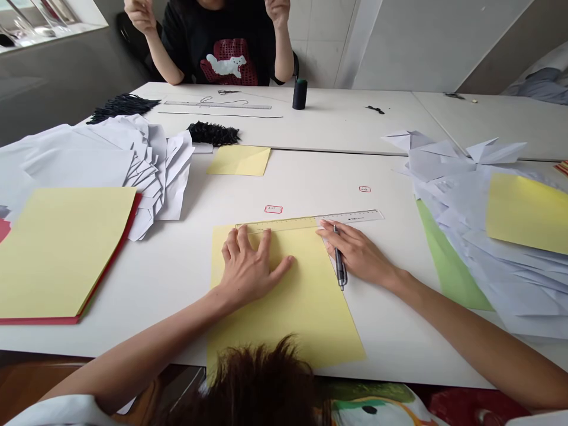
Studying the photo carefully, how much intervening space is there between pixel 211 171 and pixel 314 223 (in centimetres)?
31.1

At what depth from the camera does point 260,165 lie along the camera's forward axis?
495 millimetres

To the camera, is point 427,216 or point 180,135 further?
point 180,135

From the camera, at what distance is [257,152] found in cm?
52.6

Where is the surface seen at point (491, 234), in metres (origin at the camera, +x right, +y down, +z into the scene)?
(0.400, 0.055, 0.360)

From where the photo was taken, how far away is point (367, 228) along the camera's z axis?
1.276 ft

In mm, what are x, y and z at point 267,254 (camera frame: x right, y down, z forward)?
(-28, 91, 315)

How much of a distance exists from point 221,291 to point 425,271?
1.144 ft

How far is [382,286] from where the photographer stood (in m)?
0.29

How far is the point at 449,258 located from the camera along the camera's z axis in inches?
13.74

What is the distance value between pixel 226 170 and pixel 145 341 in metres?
0.43

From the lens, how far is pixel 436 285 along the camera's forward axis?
32.0 cm

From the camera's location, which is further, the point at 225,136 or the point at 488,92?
the point at 488,92

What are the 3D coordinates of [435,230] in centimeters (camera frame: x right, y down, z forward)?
(31.1, 4.6, 38.3)

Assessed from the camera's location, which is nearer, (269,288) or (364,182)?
(269,288)

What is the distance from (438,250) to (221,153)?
59.2 cm

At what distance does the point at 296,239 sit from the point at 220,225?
0.518ft

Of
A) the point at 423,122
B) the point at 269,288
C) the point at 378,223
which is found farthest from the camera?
the point at 423,122

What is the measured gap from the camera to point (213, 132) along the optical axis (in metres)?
0.55

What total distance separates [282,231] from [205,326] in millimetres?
221

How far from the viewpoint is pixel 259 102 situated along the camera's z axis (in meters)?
0.72

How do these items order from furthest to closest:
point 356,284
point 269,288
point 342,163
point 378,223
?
1. point 342,163
2. point 378,223
3. point 356,284
4. point 269,288

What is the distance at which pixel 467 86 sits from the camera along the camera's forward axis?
1.47 meters
